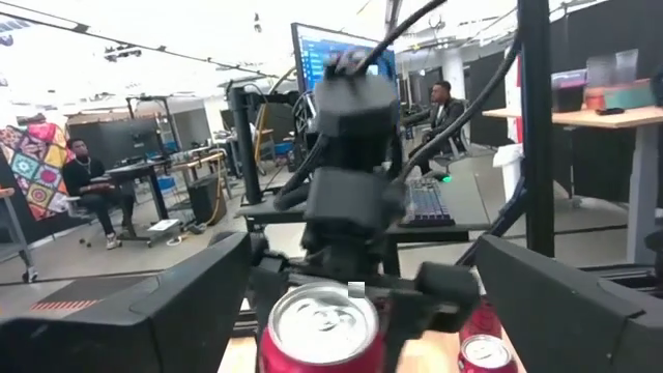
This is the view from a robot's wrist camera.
Does pixel 112,197 fall at a range of less than 2 m from the camera?
no

In this photo, does pixel 131,247 lie less than 2 m from the point the shot was taken from?
no

From where the camera is, is pixel 88,95 the more distant one compared to pixel 535,315?
yes

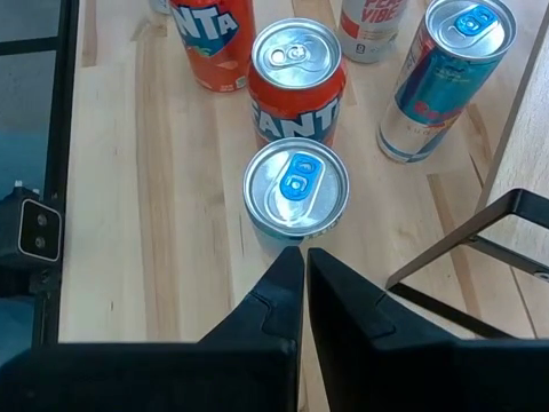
Does pixel 498,100 fall at a range of less than 0.2 m from the camera?
no

In this photo, does pixel 498,36 lie less than 0.4 m from the point the shot was taken from?
yes

From where the camera is, is pixel 165,96 the more distant one compared to pixel 269,203?
yes

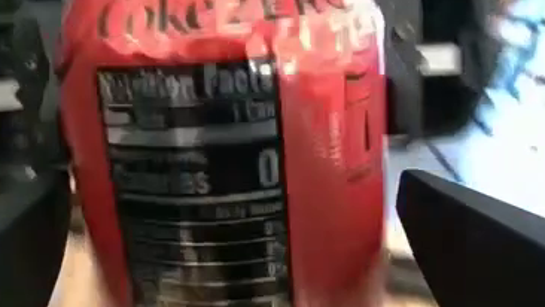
Does pixel 82,291 fall at a range of less than 0.9 m from the camera?
yes

In this photo, does pixel 109,239 lie less than 0.05 m from the point the shot was taken from?
no

From where the camera is, is pixel 510,175 the more distant one compared to pixel 200,36?
yes

